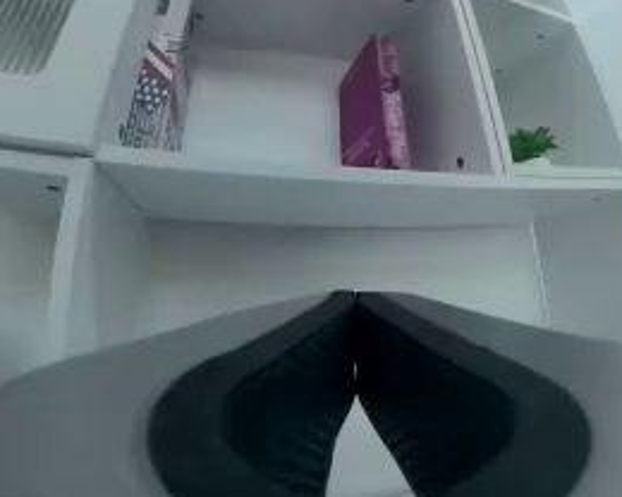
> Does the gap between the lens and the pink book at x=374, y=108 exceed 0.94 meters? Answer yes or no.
No
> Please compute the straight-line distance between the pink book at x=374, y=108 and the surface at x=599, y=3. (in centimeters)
Somewhere around 125.8 centimeters.
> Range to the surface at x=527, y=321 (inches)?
I'd estimate 25.0 inches.
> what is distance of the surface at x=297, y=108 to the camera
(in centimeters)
It's about 57.4 centimeters away.
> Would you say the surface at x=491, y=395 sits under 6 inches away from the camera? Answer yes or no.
Yes
